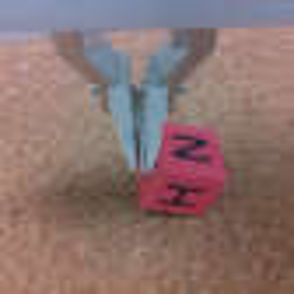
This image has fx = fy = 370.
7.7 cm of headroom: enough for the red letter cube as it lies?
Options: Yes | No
Yes
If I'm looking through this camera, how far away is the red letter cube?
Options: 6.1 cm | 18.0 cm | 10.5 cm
18.0 cm
